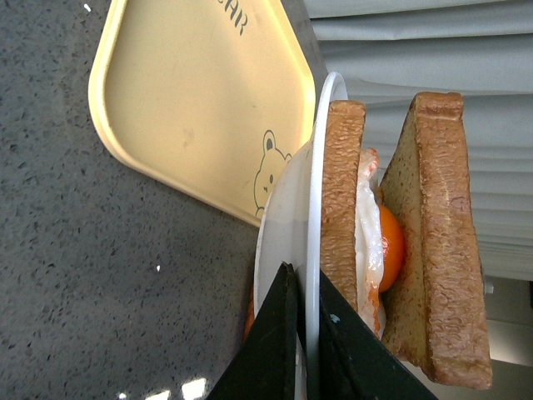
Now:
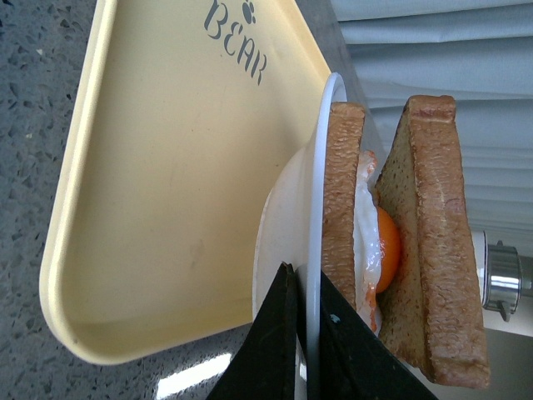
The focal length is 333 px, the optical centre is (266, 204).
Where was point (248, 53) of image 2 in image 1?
[233, 7]
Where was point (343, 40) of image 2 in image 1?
[314, 36]
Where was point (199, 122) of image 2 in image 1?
[193, 39]
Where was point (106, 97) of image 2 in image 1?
out of view
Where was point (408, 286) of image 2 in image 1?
moved
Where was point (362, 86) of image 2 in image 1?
hidden
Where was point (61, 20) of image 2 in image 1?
out of view
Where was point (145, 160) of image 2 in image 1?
[154, 45]
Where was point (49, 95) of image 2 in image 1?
out of view
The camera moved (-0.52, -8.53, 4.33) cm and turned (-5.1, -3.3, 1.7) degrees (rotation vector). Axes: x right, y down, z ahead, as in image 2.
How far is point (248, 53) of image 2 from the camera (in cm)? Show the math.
Match in image 1: (233, 7)
Lens distortion: small
Without the rotation = (233, 7) rotated by (5.1, 3.3, -1.7) degrees = (244, -33)
Parallax in y = -33 − 53 = -86 px
Pixels from centre = -33 − 204 = -237 px
Depth = (focal length × move down − pixels from centre × move ahead) / parallax = (333 × (-8.53) − (-237) × 4.33) / (-86) = (-2840.49 − (-1026.21)) / (-86) = -1814.28 / (-86) = 21.1 cm
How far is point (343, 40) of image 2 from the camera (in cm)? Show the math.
Match in image 1: (314, 36)
Lens distortion: small
Without the rotation = (314, 36) rotated by (5.1, 3.3, -1.7) degrees = (331, -7)
Parallax in y = -7 − 40 = -47 px
Pixels from centre = -7 − 204 = -211 px
Depth = (focal length × move down − pixels from centre × move ahead) / parallax = (333 × (-8.53) − (-211) × 4.33) / (-47) = (-2840.49 − (-913.63)) / (-47) = -1926.86 / (-47) = 41.0 cm
